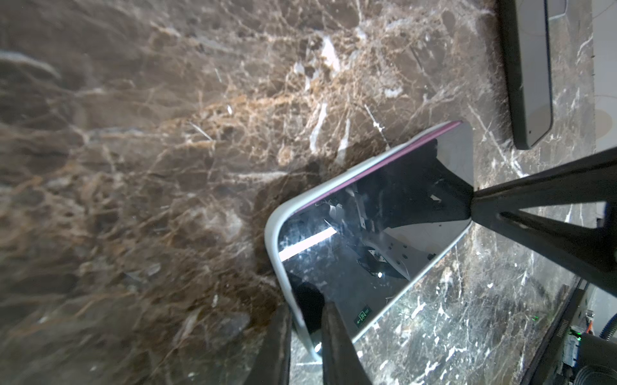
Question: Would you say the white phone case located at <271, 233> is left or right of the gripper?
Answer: left

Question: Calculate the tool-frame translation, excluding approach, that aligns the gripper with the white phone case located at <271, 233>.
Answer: left: 1.3 centimeters, up: 3.6 centimeters

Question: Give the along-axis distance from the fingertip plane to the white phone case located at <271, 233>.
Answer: 0.8 centimeters

